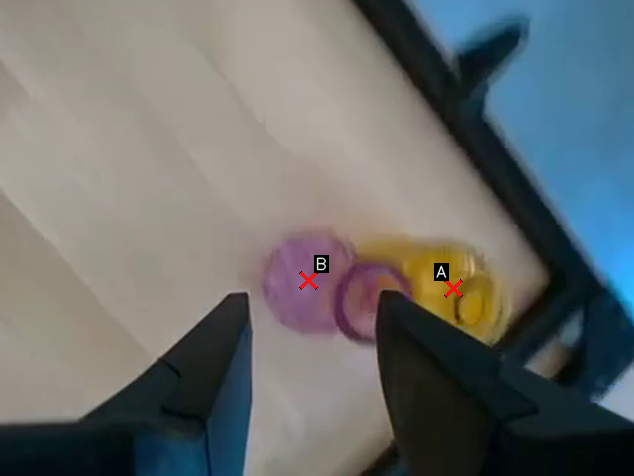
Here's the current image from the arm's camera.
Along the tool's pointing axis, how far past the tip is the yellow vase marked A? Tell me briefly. 14.1 cm ahead.
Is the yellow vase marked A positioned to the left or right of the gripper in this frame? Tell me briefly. Easy: right.
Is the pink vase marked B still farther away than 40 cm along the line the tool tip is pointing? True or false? False
